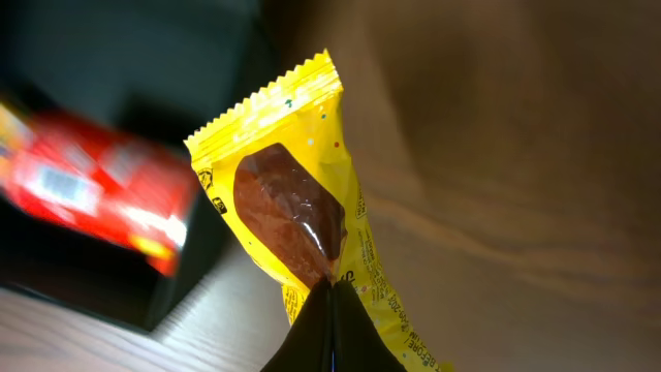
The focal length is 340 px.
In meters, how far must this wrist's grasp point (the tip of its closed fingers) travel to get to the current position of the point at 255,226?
0.03

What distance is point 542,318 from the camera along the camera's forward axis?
0.26 metres

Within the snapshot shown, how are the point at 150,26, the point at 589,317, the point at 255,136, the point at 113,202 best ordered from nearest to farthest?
the point at 255,136, the point at 113,202, the point at 150,26, the point at 589,317

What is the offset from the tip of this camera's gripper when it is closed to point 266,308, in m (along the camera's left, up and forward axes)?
(0.047, -0.062, 0.166)

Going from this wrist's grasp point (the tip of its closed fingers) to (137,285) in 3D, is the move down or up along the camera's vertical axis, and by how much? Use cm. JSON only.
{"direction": "down", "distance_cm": 3.2}

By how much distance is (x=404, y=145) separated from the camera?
25.1cm

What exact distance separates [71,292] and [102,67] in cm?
15.8

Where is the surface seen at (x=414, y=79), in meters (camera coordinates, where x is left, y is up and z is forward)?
(-0.064, 0.078, 0.247)

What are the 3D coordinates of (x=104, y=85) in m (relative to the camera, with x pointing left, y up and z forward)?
(0.163, 0.073, 0.244)

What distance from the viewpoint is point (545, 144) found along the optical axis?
25.1cm

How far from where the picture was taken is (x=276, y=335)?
0.26 metres

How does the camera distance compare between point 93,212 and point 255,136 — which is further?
point 93,212

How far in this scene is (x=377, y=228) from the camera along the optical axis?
0.840ft

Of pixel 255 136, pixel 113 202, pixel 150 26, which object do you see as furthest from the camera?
pixel 150 26

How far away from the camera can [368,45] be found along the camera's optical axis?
0.24 m

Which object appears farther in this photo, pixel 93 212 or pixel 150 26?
pixel 150 26

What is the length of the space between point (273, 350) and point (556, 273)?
230 millimetres

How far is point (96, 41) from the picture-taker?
0.24 m

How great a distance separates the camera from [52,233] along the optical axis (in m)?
0.25

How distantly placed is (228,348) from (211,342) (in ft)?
0.05

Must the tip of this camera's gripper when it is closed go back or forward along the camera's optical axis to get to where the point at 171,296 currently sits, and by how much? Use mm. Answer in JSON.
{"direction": "forward", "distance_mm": 88}

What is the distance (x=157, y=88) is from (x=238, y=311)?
0.18 m

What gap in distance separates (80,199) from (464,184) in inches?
9.83

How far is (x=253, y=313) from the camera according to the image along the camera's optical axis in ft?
0.86

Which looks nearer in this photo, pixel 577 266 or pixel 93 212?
pixel 93 212

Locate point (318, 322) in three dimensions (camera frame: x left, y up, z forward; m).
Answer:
(0.002, -0.028, 0.068)

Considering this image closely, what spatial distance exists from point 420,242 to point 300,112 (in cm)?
18.7
